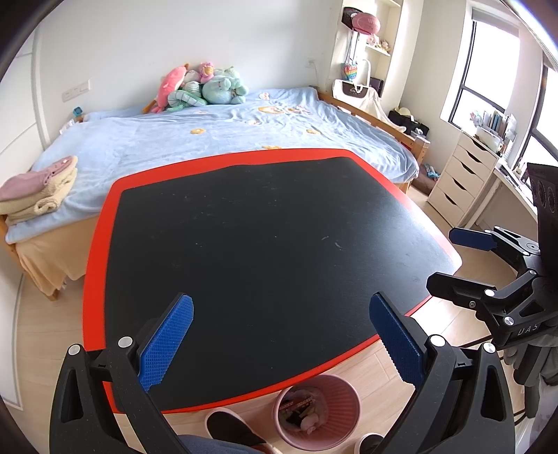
1. If you measured straight from point (243, 94) to point (367, 68) with a ruler, what would you get?
a) 4.19 m
b) 1.15 m
c) 0.61 m
d) 2.20 m
b
2. depth from camera for point (309, 93)
a) 0.93 m
b) 0.63 m
c) 1.38 m
c
3. how far away is point (337, 87) from the camera in this shot
a) 2.39 m
b) 4.24 m
c) 1.34 m
d) 7.55 m
c
4. Which one is more in the foreground, point (269, 399) or point (243, 94)?
a) point (269, 399)
b) point (243, 94)
a
5. Let me know the depth of point (313, 102).
a) 1.33 m
b) 4.44 m
c) 2.43 m
a
6. What is the distance between the camera and point (105, 229)?
a) 0.51 m
b) 0.31 m
b
7. How much distance lies between point (313, 102) and point (309, 93), point to point?
a) 0.62 m
b) 0.30 m
c) 0.14 m
c
8. Roughly how far is point (337, 87) from point (269, 399) in the actual scene?
a) 0.89 m
b) 1.92 m
b
